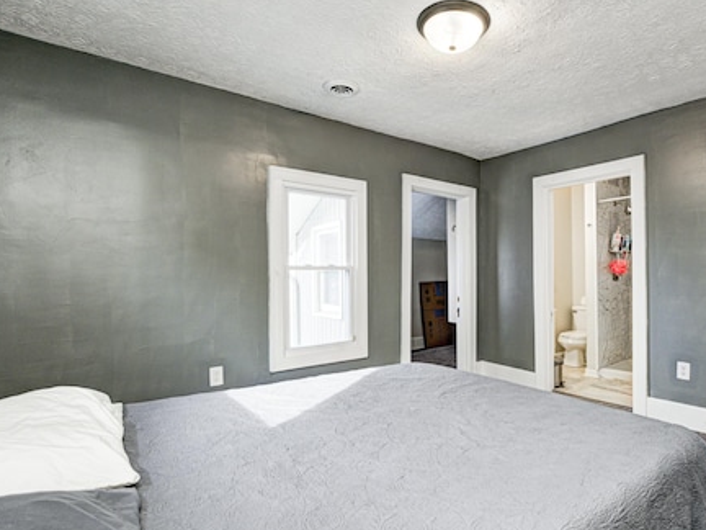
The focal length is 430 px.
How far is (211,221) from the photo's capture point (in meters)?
3.05

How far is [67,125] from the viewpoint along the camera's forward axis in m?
2.63

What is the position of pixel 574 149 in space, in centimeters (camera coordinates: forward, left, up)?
(373, -204, 106)

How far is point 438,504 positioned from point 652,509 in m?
0.58

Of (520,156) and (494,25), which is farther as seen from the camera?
(520,156)

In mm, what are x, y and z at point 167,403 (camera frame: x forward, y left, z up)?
(2030, 802, -615)

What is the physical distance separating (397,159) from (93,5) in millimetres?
2373

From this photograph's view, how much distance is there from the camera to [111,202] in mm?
2736

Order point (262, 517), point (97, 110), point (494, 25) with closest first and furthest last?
point (262, 517) < point (494, 25) < point (97, 110)

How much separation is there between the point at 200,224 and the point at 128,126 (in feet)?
2.24

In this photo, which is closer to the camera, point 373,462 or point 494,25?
point 373,462

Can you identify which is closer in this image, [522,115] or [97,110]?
[97,110]

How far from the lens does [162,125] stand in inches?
114

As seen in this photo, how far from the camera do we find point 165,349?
2.86 meters

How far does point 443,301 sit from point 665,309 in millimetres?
3924

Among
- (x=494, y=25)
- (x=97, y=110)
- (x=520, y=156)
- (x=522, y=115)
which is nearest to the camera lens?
(x=494, y=25)

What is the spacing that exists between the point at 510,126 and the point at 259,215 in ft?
7.22

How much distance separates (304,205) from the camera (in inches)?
152

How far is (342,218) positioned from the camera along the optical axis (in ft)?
12.3

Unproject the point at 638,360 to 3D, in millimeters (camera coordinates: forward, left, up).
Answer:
(3204, -2328, -778)

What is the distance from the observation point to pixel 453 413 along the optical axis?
1659 millimetres

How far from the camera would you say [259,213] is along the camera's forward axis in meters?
3.21

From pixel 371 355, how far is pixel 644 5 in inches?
117
